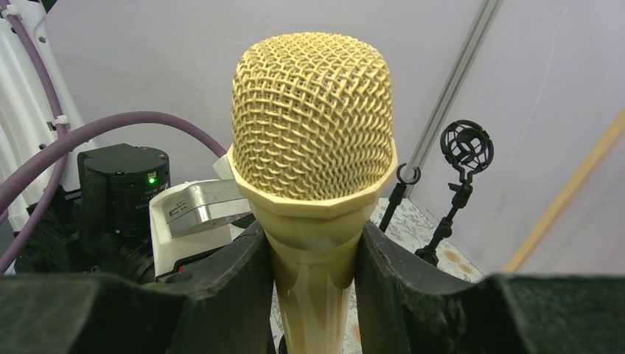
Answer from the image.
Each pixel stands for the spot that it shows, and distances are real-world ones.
The distance of the point at (548, 62) from the point at (311, 59) is about 74.6 cm.
The estimated depth of the point at (303, 182) from the camera is 7.8 cm.
Along the camera's viewing axis, the point at (548, 62) is 62.3 cm out.
